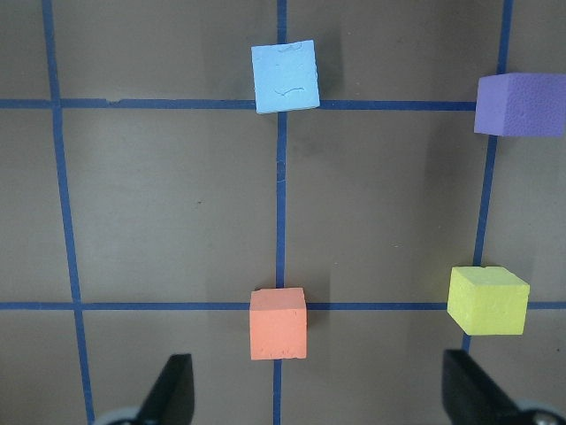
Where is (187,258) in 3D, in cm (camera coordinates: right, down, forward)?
(-11.5, 5.4, 48.8)

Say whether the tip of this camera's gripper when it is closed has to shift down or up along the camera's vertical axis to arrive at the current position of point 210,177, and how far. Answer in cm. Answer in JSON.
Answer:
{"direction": "up", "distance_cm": 9.7}

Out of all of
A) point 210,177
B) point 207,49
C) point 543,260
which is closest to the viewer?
point 207,49

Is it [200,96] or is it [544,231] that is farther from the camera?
[544,231]

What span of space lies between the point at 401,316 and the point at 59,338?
0.425m

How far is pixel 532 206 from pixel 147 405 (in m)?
0.497

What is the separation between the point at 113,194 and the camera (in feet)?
1.537

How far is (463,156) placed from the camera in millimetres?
465

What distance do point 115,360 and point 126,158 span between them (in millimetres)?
257

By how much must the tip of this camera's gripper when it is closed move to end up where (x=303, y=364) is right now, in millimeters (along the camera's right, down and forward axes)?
(12, 135, 363)

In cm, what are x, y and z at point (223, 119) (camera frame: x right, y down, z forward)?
(-6.8, -10.2, 45.2)

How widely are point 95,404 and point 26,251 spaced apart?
0.709 feet

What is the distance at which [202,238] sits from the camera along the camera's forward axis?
1.583 ft

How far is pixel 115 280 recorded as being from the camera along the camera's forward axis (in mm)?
493

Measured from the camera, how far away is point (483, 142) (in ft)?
1.515

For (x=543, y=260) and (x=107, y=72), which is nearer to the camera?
(x=107, y=72)

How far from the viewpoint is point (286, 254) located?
48.9 cm

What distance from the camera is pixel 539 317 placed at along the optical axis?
514 millimetres

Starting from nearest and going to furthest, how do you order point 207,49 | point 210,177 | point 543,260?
point 207,49
point 210,177
point 543,260

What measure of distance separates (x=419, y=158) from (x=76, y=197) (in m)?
0.392

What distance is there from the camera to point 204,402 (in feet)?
1.751

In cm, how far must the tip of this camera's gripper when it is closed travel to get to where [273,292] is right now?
32.7

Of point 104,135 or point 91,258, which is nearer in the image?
point 104,135

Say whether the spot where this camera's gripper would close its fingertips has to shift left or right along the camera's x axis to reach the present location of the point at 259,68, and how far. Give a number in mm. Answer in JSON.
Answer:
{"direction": "left", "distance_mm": 35}

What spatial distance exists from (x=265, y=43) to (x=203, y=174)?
15.6 centimetres

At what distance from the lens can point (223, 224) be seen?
0.479 meters

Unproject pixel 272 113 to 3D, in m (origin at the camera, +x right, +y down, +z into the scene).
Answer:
(-0.013, -0.108, 0.451)
